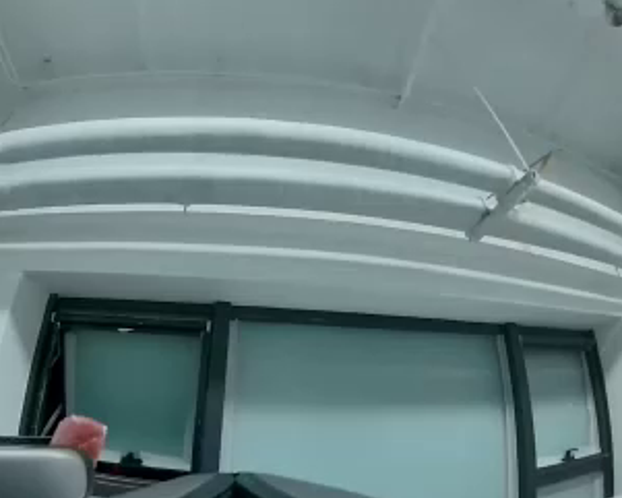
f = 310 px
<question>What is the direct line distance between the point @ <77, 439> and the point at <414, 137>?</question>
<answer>6.9ft</answer>
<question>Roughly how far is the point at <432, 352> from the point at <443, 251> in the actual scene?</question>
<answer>1.8ft</answer>
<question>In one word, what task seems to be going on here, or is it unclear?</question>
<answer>Unclear</answer>
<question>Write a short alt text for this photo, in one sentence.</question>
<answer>A tilted-up view of a white wall with long pipes running above dark-framed windows.</answer>
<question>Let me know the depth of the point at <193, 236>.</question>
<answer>4.2ft</answer>
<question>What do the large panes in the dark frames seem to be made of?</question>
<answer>They seem to be made of frosted or covered glass.</answer>
